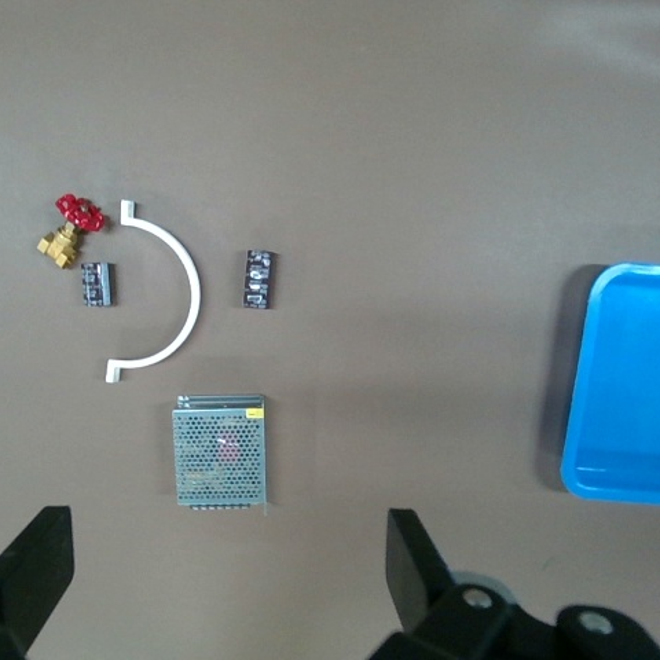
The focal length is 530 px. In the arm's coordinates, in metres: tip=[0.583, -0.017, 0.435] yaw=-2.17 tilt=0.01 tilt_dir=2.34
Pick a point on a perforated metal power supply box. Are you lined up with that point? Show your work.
Perforated metal power supply box: at (217, 426)
Going straight down, the gripper lands at: (255, 352)
Gap right in the picture ≈ -0.042 m
Gap up in the picture ≈ -0.076 m
Picture right, in the arm's axes = (cos(yaw), sin(yaw)) = (cos(-2.17), sin(-2.17)) = (-0.564, -0.826)
Picture up, in the arm's axes = (-sin(yaw), cos(yaw)) = (0.826, -0.564)
Move = gap right · picture right + gap up · picture up = -0.042 · (-0.564, -0.826) + (-0.076) · (0.826, -0.564) = (-0.039, 0.078) m
Target = tip + move = (0.583, -0.017) + (-0.039, 0.078) = (0.544, 0.061) m
Length of the move = √((-0.039)² + 0.078²) = 0.087 m
Lined up (within 0.02 m)? 0.087 ≥ 0.02, so no
